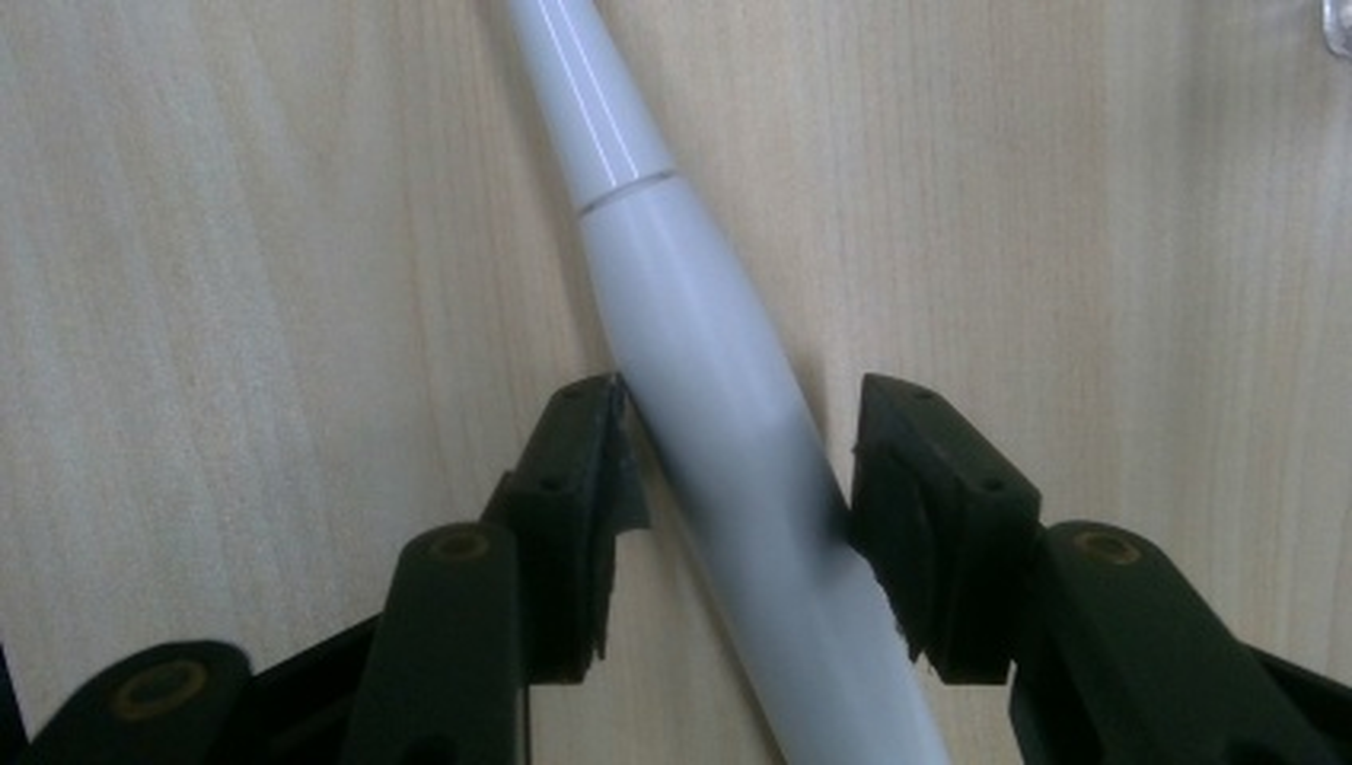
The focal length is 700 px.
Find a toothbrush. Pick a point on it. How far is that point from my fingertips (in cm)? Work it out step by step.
Where the fingertips would meet: pixel (729, 422), depth ≈ 11.2 cm
Toothbrush: pixel (696, 352), depth ≈ 8.9 cm
Ahead = object depth − fingertip depth = 8.9 − 11.2 = -2.3 cm
Right of the fingertips ≈ -0.6 cm
Down from the fingertips ≈ -1.0 cm
Total distance = √(ahead² + right² + down²) = √((-2.3)² + (-0.6)² + (-1.0)²) = 2.6 cm
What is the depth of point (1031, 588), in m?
0.068
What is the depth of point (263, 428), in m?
0.116
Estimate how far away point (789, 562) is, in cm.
9.4
